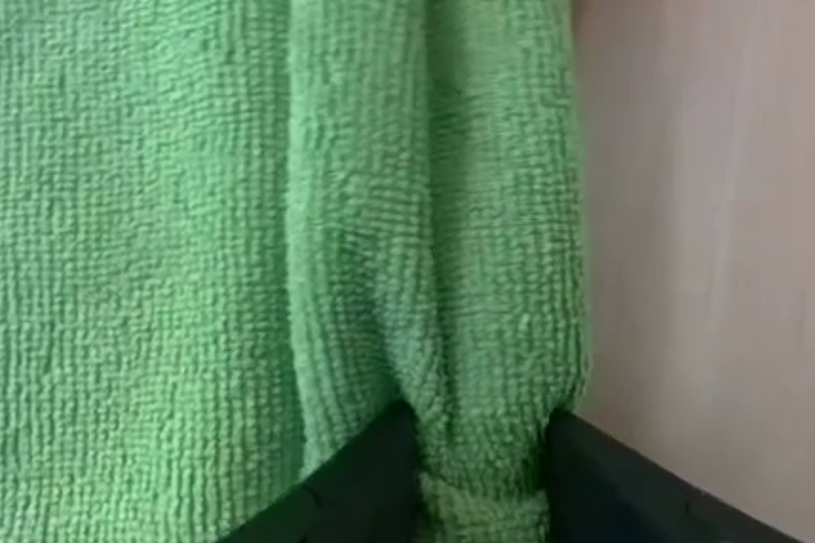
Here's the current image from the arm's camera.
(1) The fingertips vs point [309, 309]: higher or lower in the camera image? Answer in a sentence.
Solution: In the camera image, the fingertips appear lower than point [309, 309].
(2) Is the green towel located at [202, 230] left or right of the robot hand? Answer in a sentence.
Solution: In this image, the green towel located at [202, 230] sits on the gripper's left.
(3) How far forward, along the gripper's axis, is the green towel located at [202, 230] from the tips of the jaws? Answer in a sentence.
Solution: In the pointing direction, the distance still to close between the jaws and the green towel located at [202, 230] is 0.7cm.
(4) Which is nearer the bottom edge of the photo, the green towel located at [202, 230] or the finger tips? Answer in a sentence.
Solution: The finger tips are nearer the bottom of the photo than the green towel located at [202, 230].
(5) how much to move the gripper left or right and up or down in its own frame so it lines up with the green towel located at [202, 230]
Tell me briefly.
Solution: You'd move 4.9cm to the left and 3.6cm up.
